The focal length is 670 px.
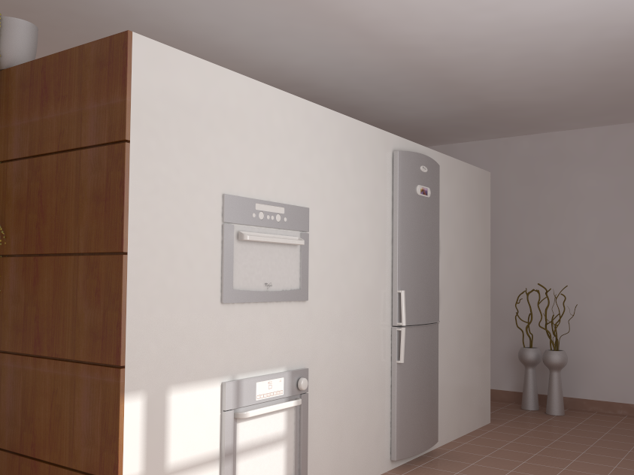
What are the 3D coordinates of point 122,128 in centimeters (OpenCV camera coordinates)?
(-70, -39, 237)

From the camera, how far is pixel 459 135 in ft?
20.9

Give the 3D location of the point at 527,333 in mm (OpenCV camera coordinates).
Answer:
(1849, 843, 5886)

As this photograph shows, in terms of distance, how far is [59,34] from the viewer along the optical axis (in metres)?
3.79

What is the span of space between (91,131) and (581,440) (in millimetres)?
3996

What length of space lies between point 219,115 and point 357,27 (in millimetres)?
1277

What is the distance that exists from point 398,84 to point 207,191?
8.01ft

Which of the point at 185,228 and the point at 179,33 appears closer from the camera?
the point at 185,228

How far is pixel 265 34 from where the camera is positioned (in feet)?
12.5

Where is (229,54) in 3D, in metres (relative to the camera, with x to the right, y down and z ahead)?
(-0.54, -1.13, 4.12)

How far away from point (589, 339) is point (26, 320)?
15.9 feet

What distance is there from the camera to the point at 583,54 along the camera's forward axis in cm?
410

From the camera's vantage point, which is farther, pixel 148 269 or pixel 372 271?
pixel 372 271

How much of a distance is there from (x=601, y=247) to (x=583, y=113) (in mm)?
1198

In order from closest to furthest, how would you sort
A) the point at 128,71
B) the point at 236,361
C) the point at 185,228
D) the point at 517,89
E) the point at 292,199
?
the point at 128,71 < the point at 185,228 < the point at 236,361 < the point at 292,199 < the point at 517,89

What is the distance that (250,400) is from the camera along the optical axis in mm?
2846

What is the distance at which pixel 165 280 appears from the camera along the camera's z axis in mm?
2492

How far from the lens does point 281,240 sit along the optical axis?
9.86 ft

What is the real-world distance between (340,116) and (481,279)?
223cm

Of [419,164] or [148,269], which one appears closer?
[148,269]

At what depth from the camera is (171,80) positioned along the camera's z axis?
8.38 feet

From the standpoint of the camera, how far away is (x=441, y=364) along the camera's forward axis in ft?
14.9

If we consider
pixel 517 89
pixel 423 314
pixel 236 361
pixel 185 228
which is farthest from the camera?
pixel 517 89
